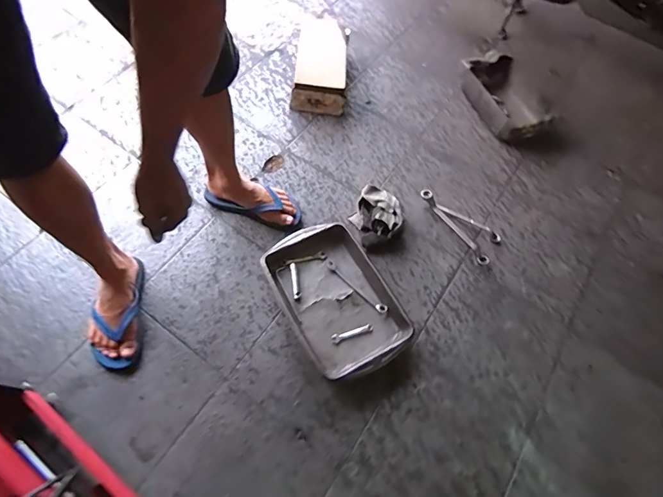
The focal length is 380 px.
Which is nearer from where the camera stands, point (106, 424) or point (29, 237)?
point (106, 424)

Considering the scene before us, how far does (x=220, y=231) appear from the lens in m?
0.975

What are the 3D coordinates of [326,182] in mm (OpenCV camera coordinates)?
(-20, -189, 1092)

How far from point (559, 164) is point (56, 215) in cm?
132.4

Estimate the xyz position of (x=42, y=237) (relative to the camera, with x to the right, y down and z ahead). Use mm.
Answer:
(-704, -26, 880)

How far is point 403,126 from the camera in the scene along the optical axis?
4.052 ft

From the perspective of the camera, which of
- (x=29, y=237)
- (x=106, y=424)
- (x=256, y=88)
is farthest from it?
(x=256, y=88)

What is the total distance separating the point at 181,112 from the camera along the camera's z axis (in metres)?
0.432

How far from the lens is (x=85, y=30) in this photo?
3.964 ft

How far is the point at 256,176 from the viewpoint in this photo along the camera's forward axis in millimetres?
1067

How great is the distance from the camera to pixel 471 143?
4.035ft

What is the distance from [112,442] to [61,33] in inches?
48.62

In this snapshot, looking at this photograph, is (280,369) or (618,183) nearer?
(280,369)

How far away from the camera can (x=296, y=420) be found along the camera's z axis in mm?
813

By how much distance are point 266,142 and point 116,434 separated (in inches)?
32.38

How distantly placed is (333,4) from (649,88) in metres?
1.179

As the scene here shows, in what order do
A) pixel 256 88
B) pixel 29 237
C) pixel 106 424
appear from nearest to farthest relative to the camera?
1. pixel 106 424
2. pixel 29 237
3. pixel 256 88

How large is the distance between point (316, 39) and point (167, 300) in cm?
99.2

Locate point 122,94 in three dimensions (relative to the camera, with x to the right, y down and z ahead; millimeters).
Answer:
(-645, -473, 1133)

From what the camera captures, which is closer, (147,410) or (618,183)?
(147,410)

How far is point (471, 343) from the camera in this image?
93.9cm

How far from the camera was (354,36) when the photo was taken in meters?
1.373

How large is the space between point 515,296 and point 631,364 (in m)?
0.288
